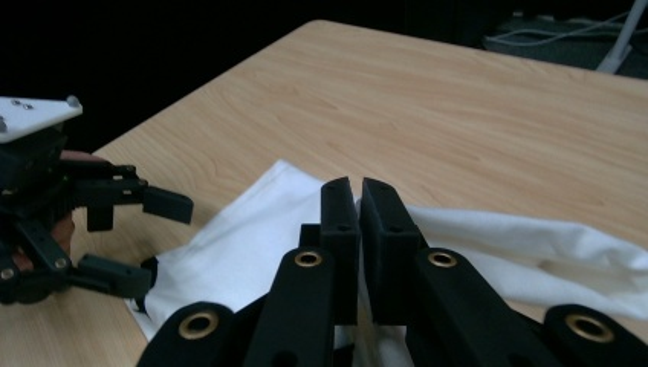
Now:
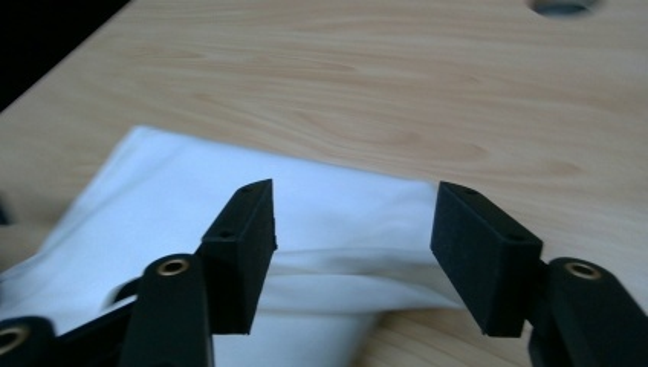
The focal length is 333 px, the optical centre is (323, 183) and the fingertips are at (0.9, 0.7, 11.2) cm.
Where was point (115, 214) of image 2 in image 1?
[257, 233]
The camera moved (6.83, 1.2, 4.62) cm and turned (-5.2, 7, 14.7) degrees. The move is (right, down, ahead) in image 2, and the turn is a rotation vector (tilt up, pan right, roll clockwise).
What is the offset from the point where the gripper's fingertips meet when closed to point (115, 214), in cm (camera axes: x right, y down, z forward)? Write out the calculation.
Match in image 1: (257, 233)
Lens distortion: small
Without the rotation = (257, 233) rotated by (5.2, -7, -14.7) degrees = (226, 224)
Disparity in x = 226 − 115 = 111 px
Pixels from centre = 226 − 323 = -97 px
Depth = (focal length × move right − pixels from centre × move ahead) ÷ disparity = (333 × 6.83 − (-97) × 4.62) ÷ 111 = (2274.39 − (-448.14)) ÷ 111 = 2722.53 ÷ 111 = 24.5 cm
Right of the camera ≈ -15.4 cm
Down from the camera ≈ 2.4 cm
Offset = (right, down, depth) − fingertips = (-15.4, 2.4, 24.5) − (0.9, 0.7, 11.2) = (-16.3, 1.7, 13.3) cm
Would the fingertips close on that exact spot? no
